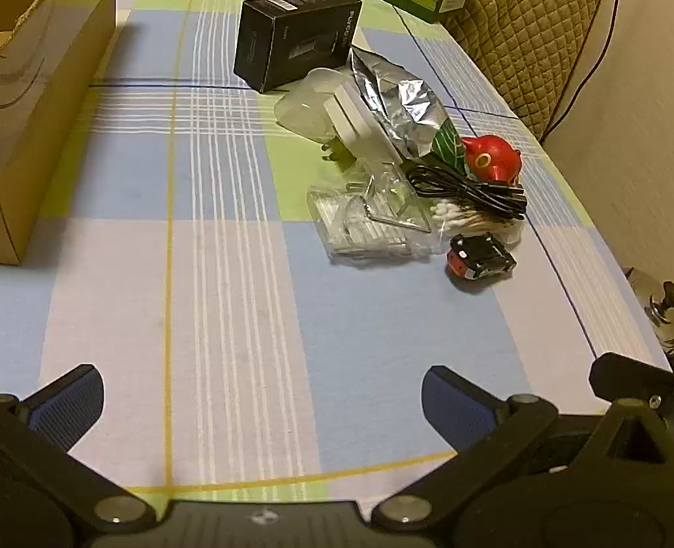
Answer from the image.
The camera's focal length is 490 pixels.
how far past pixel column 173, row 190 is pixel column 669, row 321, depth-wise The front-to-back separation from pixel column 173, row 190 back to pixel column 669, row 321 is 0.293 metres.
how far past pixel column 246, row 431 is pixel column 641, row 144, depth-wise The front-to-back separation from pixel column 246, row 431 back to pixel column 641, row 144 is 0.597 metres.
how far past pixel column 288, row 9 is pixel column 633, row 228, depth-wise The front-to-back separation from pixel column 288, row 9 back to pixel column 633, row 228 is 0.496 metres.
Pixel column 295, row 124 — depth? Relative to the camera, pixel column 295, row 124 sits at a depth of 0.409 metres.
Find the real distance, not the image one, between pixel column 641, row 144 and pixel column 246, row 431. In the real scene, pixel column 641, row 144 and pixel column 246, row 431 are separated by 0.964 metres, point to point.
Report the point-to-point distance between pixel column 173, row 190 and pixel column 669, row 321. Going straight from pixel column 173, row 190 to pixel column 669, row 321 covers 0.710 metres.
